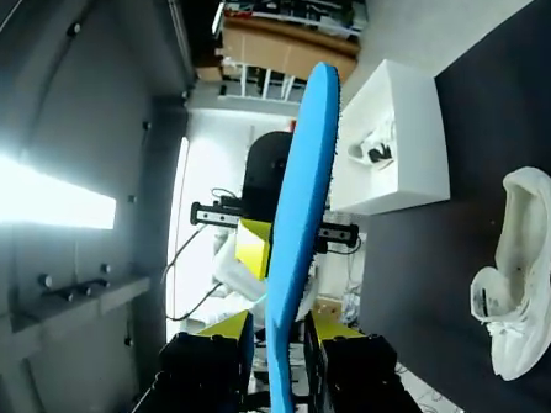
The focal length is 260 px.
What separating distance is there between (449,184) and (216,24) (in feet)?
15.325

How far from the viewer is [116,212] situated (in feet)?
12.320

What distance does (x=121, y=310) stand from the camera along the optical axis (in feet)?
12.530

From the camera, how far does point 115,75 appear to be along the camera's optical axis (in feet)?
9.895

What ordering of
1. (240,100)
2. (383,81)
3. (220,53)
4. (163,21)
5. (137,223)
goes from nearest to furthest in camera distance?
1. (383,81)
2. (163,21)
3. (220,53)
4. (137,223)
5. (240,100)

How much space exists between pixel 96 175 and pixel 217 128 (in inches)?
97.13

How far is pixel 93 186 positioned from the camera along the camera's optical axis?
3042 millimetres

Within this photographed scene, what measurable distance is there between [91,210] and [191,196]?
286.8 cm

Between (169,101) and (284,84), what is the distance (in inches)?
92.89

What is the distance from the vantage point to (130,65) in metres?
3.319

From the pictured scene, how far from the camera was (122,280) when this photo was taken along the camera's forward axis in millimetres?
3710

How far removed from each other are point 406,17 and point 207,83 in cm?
418.1

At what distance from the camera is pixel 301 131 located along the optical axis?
103 millimetres

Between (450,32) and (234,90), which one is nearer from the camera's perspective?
(450,32)

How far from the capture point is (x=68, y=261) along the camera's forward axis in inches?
97.06

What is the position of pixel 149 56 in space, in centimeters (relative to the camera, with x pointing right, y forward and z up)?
(-209.3, 346.9, 252.8)

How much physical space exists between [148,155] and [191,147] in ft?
2.905

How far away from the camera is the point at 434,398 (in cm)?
102.7

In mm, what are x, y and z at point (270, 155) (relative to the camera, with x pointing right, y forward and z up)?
(-5, 231, 45)

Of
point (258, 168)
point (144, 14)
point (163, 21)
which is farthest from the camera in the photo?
point (163, 21)

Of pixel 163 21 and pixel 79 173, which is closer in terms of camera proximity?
pixel 79 173

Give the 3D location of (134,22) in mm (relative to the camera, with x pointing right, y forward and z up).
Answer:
(-2016, 2650, 2662)

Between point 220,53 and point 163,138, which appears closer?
point 220,53
